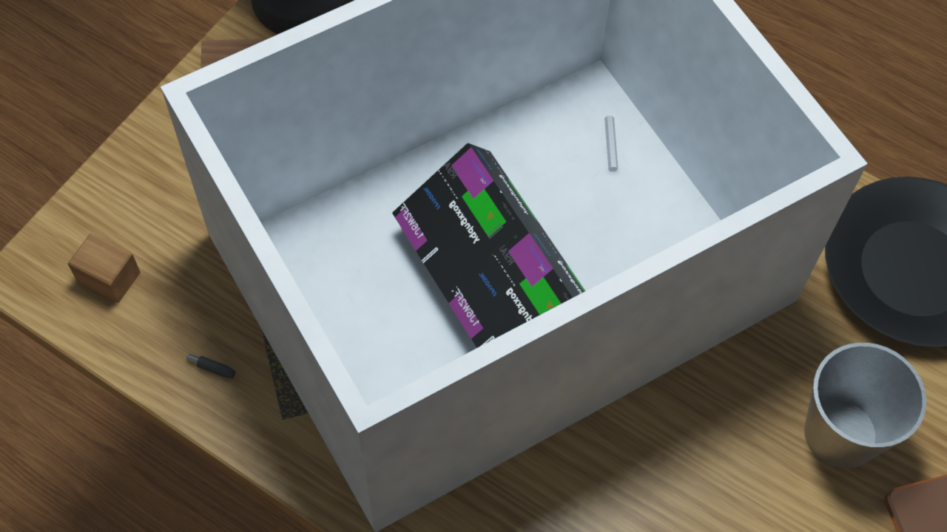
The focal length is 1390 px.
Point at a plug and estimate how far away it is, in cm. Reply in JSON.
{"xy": [211, 366], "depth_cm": 111.6}
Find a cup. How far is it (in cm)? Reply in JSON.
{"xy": [863, 405], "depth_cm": 110.8}
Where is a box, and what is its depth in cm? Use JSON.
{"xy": [484, 246], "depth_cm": 110.7}
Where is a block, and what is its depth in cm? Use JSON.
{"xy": [104, 267], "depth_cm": 112.5}
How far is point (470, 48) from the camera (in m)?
1.13
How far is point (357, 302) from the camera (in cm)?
115.1
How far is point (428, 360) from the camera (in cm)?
112.8
